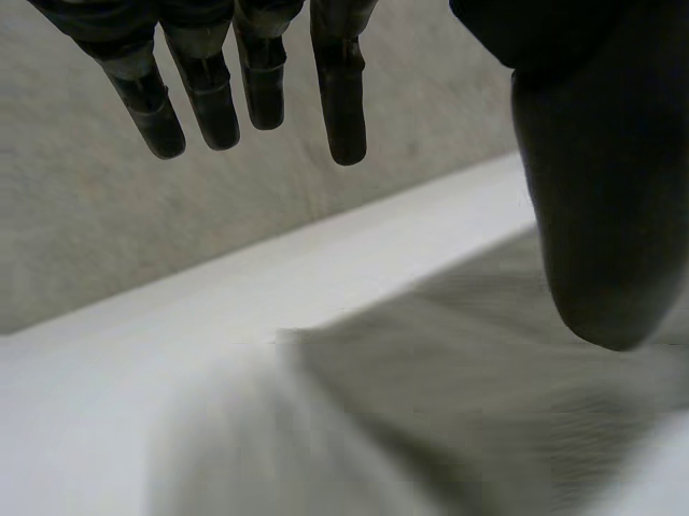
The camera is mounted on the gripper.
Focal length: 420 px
Q: camera to the point at (294, 80) distance pls
Options: 666 mm | 308 mm
A: 666 mm
Q: At what distance from the camera does the point at (281, 182) appear?
Options: 417 mm | 688 mm | 1135 mm
A: 688 mm
Q: What is the distance between the camera and the point at (154, 295)?
Options: 251 mm | 549 mm
A: 549 mm
Q: Is it the point at (173, 393) or the point at (195, 188) that's farther from the camera?
Options: the point at (195, 188) | the point at (173, 393)
A: the point at (195, 188)
Q: Along the viewing direction, how far away is the point at (81, 443)?
Options: 506 mm | 257 mm
A: 257 mm
Q: Give the depth of the point at (407, 332) relative to the camera.
Options: 455 mm | 284 mm | 731 mm
A: 284 mm
Q: Judging from the image, how far is the point at (281, 182) from the point at (81, 443)?
Options: 497 mm | 144 mm | 267 mm
A: 497 mm
